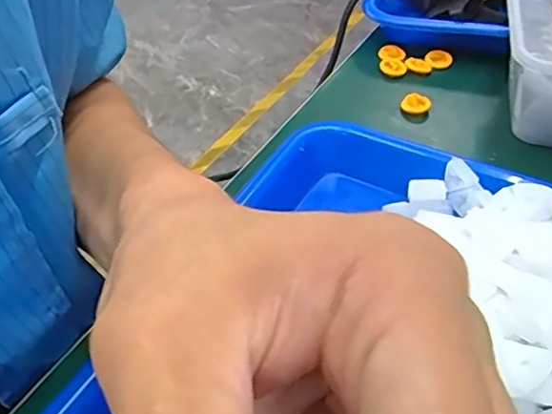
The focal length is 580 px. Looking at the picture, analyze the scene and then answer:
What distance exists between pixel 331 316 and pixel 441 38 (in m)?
0.375

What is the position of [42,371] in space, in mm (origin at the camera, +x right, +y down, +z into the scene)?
(-99, 70, 255)

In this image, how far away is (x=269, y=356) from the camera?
106 mm

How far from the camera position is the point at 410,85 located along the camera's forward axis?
0.418m

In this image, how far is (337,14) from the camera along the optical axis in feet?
5.999

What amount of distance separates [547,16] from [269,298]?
1.136ft

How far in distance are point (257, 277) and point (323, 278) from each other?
0.014 metres

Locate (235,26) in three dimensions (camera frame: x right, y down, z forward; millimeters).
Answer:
(-122, -570, 1864)

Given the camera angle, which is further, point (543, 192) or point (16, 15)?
point (543, 192)

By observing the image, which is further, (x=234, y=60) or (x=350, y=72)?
(x=234, y=60)

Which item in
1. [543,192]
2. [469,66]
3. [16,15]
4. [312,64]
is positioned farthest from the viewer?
[312,64]

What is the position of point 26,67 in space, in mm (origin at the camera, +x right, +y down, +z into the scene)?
(-79, -45, 193)

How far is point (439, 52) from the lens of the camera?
0.432 metres

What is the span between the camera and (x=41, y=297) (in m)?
0.230

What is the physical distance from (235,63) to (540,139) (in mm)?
1445

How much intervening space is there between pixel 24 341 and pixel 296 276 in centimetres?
16.4

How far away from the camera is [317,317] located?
105 millimetres

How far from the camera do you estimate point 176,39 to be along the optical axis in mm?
1786

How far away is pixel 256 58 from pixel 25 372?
1.554 meters

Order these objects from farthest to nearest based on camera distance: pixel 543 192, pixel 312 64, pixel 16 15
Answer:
pixel 312 64 → pixel 543 192 → pixel 16 15

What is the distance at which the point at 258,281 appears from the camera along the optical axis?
11.3 cm

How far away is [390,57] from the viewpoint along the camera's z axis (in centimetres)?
43.5

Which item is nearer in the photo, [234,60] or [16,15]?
[16,15]
